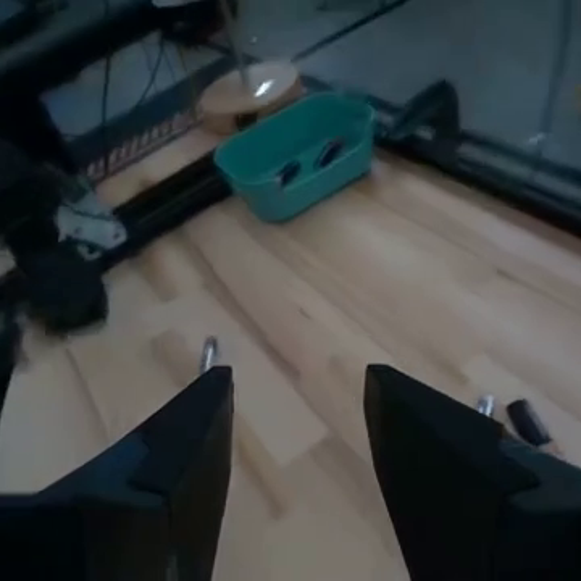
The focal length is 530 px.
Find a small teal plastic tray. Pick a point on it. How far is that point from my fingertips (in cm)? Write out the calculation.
Where the fingertips would meet: pixel (294, 383), depth ≈ 10.9 cm
Small teal plastic tray: pixel (330, 118), depth ≈ 57.8 cm
Forward = object depth - fingertip depth = 57.8 - 10.9 = 46.9 cm
Right of the fingertips ≈ 8.5 cm
Down from the fingertips ≈ -21.1 cm
Distance = √(forward² + right² + down²) = √(46.9² + 8.5² + (-21.1)²) = 52.1 cm
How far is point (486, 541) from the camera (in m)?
0.061
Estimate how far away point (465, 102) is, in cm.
209.2
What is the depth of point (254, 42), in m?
3.187
